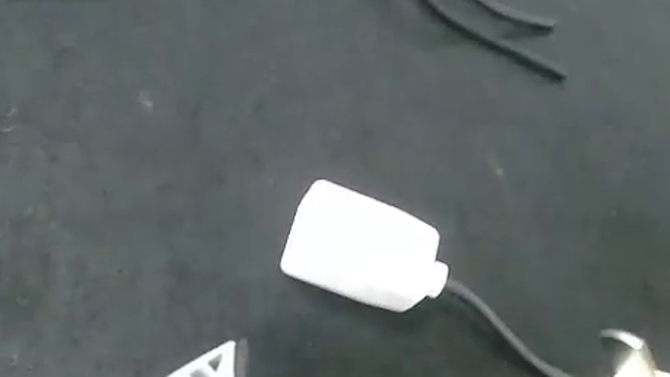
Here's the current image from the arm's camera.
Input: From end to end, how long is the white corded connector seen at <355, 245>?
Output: 0.057 m
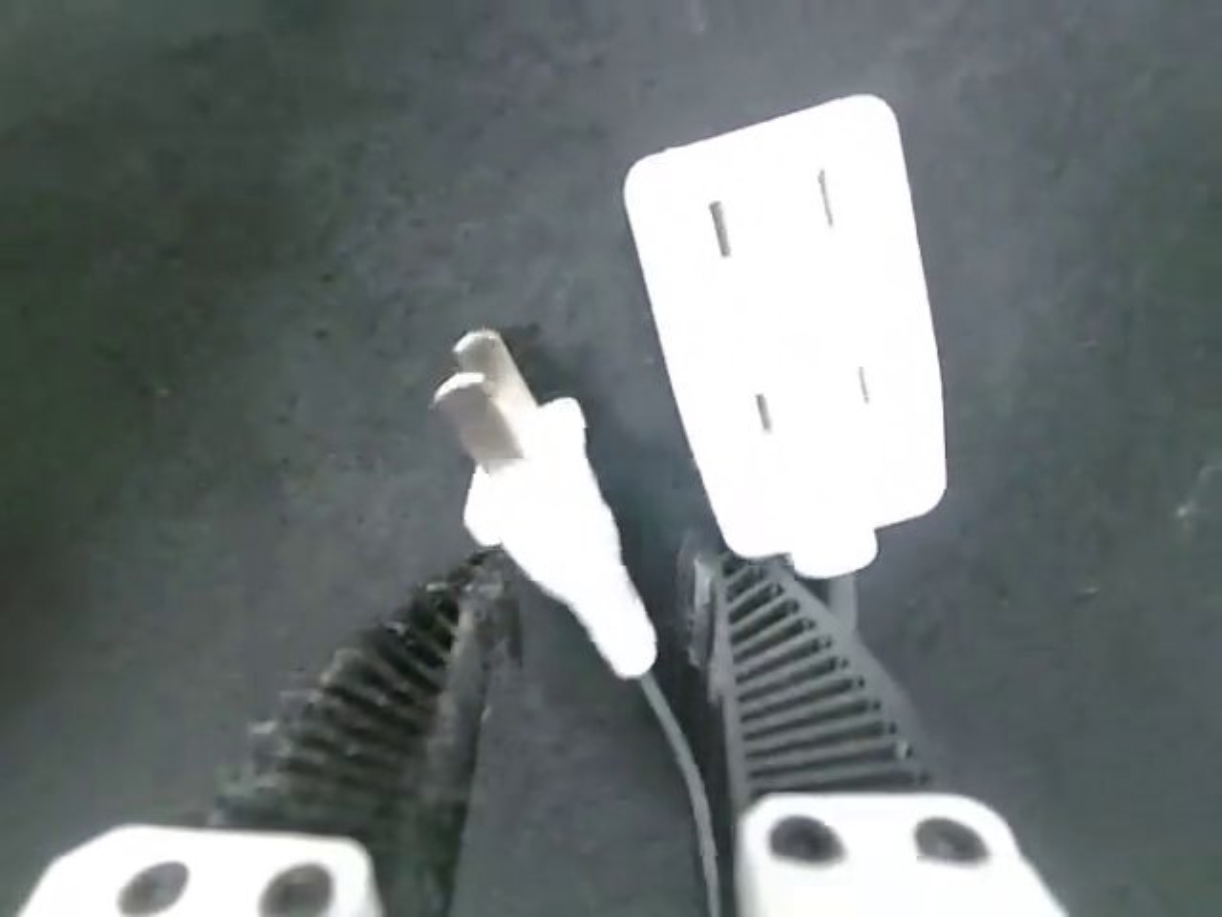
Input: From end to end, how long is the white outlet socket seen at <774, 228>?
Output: 0.059 m
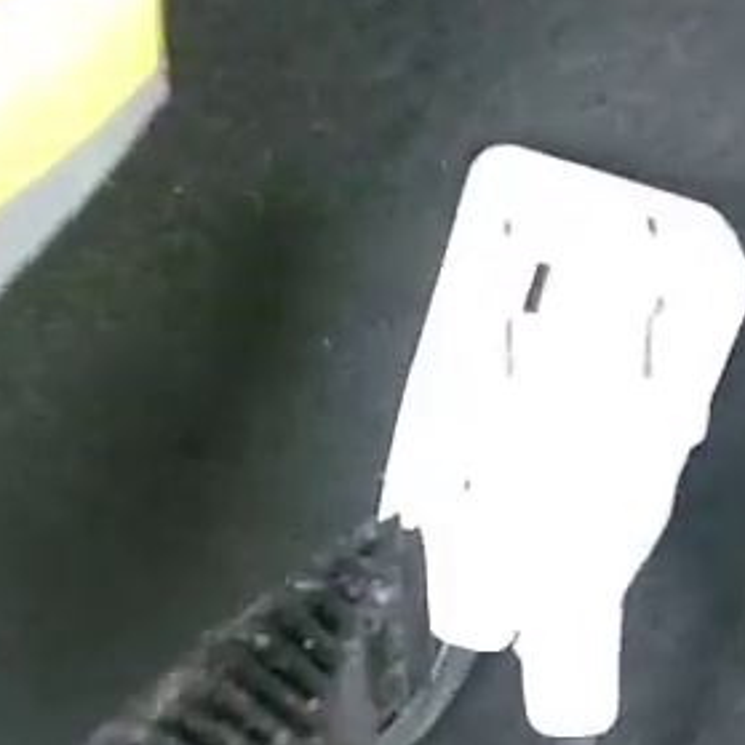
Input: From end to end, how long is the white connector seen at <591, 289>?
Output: 0.055 m
